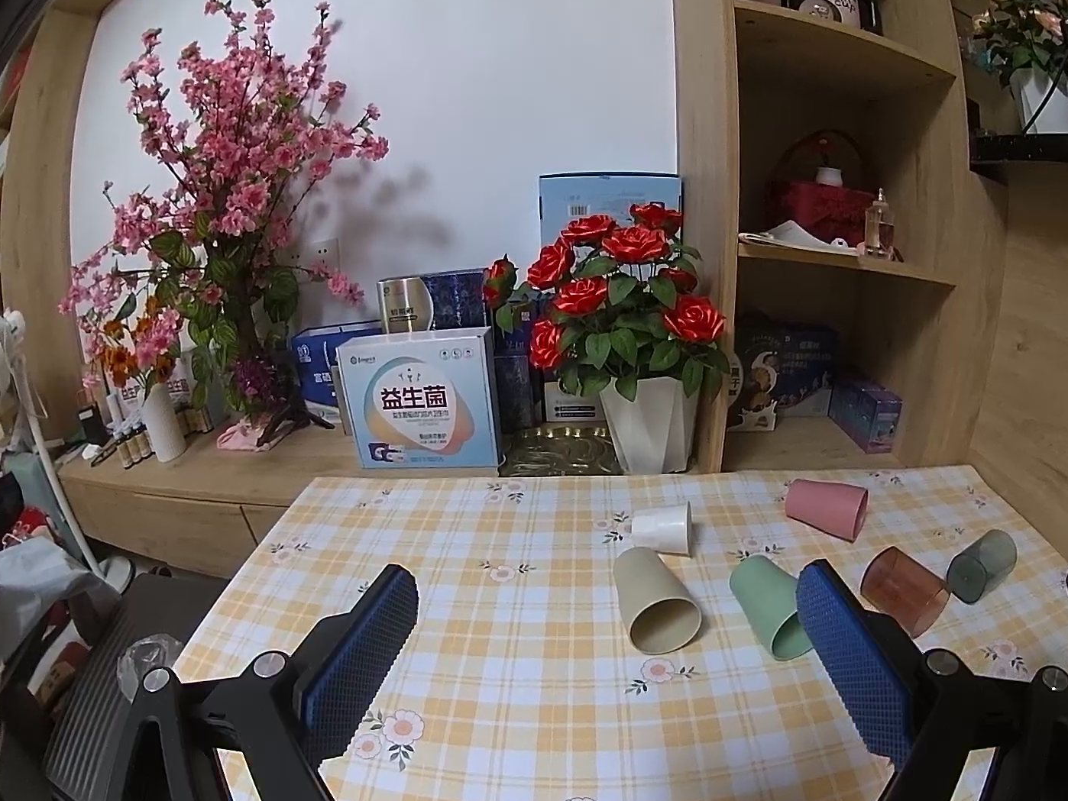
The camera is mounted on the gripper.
I'm about to grab the beige cup seen at (x=660, y=596). How wide is it? Tell me briefly. Answer: About 0.06 m across.
What's the distance from my viewpoint to the boxed product seen at (x=418, y=393)? Tell me briefly. Answer: It's about 0.75 m away.
Compute the depth of the green cup seen at (x=762, y=586) in camera coordinates. Tell me briefly. Answer: The green cup seen at (x=762, y=586) sits about 0.42 m away.
